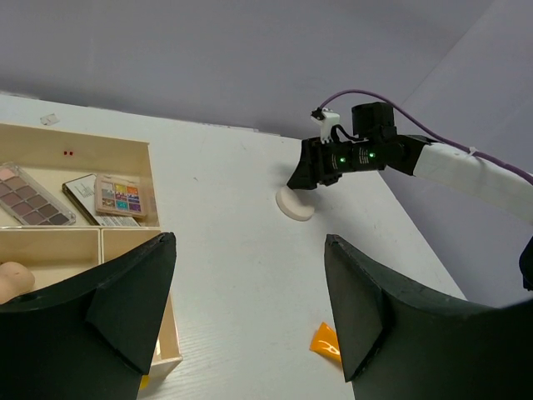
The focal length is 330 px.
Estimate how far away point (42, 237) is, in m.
0.37
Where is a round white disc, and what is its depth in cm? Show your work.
Position in the image: (287, 200)
Opposite edges: (276, 192), (309, 218)
Size in pixels = √((309 - 276)² + (218 - 192)²) = 42 px
True size ≈ 8.6 cm
Depth = focal length × true size / size in pixels = 330 × 8.6 / 42 = 67.6 cm
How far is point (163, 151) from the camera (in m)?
0.62
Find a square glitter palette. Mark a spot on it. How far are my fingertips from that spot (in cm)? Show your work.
Where the fingertips would meet: at (248, 240), depth ≈ 14.9 cm
Square glitter palette: at (25, 199), depth ≈ 43.8 cm
Ahead = object depth - fingertip depth = 43.8 - 14.9 = 28.9 cm
Right of the fingertips ≈ -31.3 cm
Down from the fingertips ≈ -2.2 cm
Straight-line distance = √(ahead² + right² + down²) = √(28.9² + (-31.3)² + (-2.2)²) = 42.7 cm
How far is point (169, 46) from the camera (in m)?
0.60
